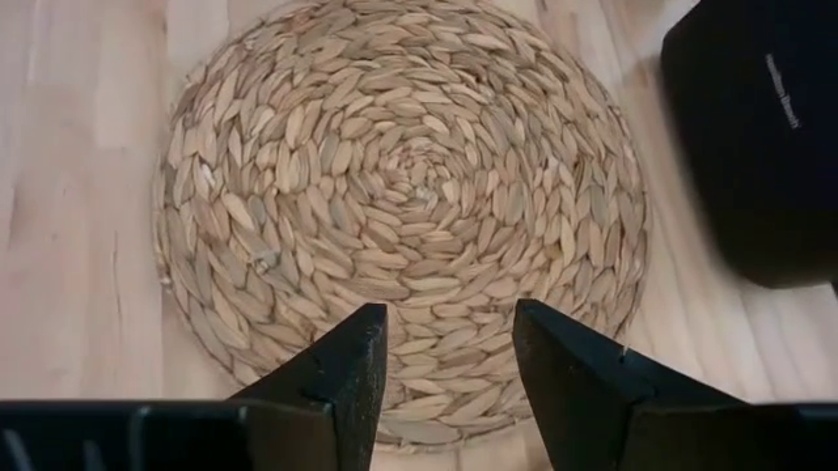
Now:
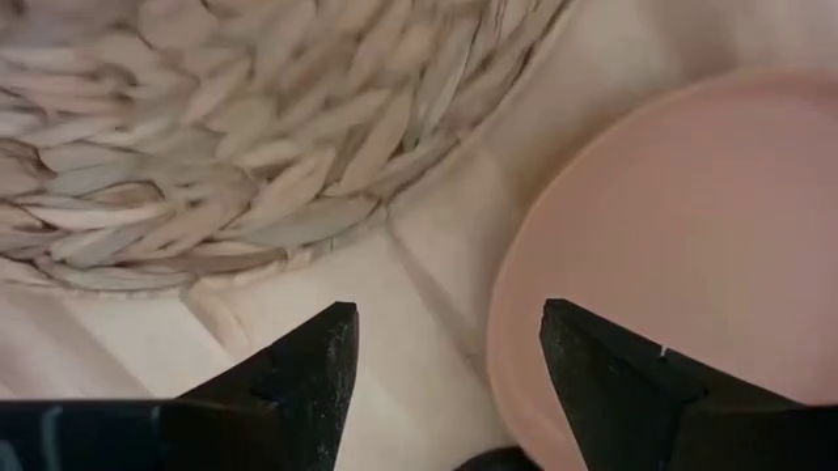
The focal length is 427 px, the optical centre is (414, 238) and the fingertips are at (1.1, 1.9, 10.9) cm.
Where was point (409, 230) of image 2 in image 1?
[467, 461]
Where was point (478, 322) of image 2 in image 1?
out of view
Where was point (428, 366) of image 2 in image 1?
out of view
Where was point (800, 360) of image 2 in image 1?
out of view
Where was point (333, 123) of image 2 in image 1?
[459, 386]
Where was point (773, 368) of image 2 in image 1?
out of view
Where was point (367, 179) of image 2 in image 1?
[464, 421]
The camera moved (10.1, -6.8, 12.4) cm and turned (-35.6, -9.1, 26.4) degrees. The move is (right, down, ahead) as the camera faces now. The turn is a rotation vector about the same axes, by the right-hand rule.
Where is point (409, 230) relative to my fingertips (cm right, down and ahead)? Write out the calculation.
Same point in image 1: (467, 461)
Lens distortion: small
Without the rotation = (467, 461) rotated by (35.6, 9.1, -26.4) degrees = (560, 130)
Shift in x = 560 - 409 = 151 px
Pixels from centre = 560 - 414 = 146 px
Depth = (focal length * move right - pixels from centre * move ahead) / shift = (427 * 10.1 - 146 * 12.4) / 151 = (4312.7 - 1810.4) / 151 = 2502.3 / 151 = 16.6 cm
Right of the camera = (x - centre x) * depth / focal length = (409 - 414) * 16.6 / 427 = -0.2 cm
Down from the camera = (y - centre y) * depth / focal length = (230 - 238) * 16.6 / 427 = -0.3 cm
Offset = (right, down, depth) - fingertips = (-0.2, -0.3, 16.6) - (1.1, 1.9, 10.9) = (-1.3, -2.2, 5.7) cm
If I closed now, would that point be between the fingertips? no
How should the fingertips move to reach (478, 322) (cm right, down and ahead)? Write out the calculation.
Same point in image 1: out of view, so can't triangulate
Estimated depth ~ 17.5 cm
Right of the camera = (x - centre x) * depth / focal length = (478 - 414) * 17.5 / 427 = 2.6 cm
Down from the camera = (y - centre y) * depth / focal length = (322 - 238) * 17.5 / 427 = 3.4 cm
Offset = (right, down, depth) - fingertips = (2.6, 3.4, 17.5) - (1.1, 1.9, 10.9) = (1.5, 1.5, 6.6) cm
If I closed now, would that point be between the fingertips? no
